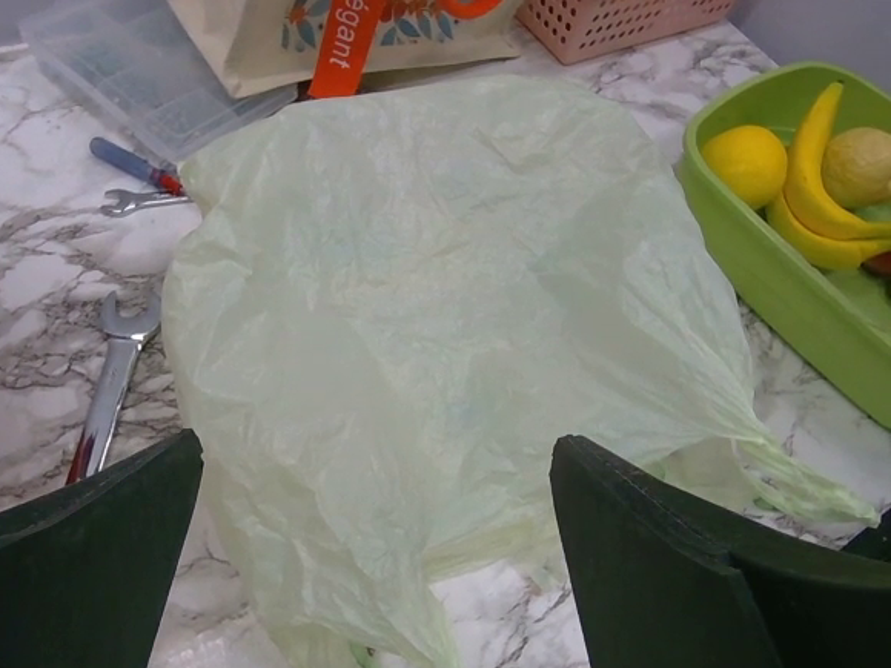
gripper advance to level with the grocery bag near (435, 280): 24.1 centimeters
gripper lateral delta to the grocery bag near (435, 280): Right: 2.9 centimeters
